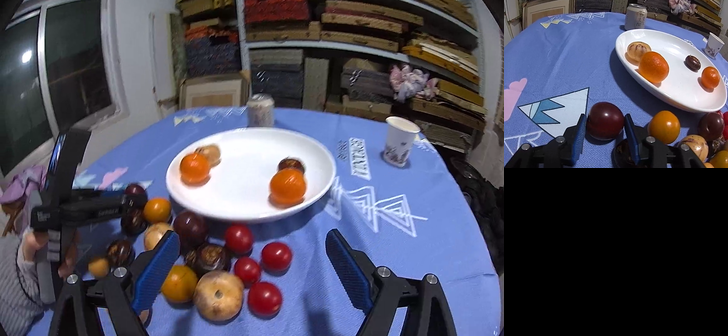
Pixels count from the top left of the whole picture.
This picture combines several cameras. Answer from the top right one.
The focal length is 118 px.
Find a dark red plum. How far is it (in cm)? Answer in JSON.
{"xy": [605, 123], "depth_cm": 10.4}
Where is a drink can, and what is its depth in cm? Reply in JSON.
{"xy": [635, 17], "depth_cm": 29.0}
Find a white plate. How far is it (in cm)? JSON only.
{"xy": [679, 94], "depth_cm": 16.3}
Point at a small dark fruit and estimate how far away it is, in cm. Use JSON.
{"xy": [692, 62], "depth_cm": 20.6}
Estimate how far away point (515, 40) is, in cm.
27.7
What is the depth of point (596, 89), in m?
0.171
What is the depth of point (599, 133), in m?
0.107
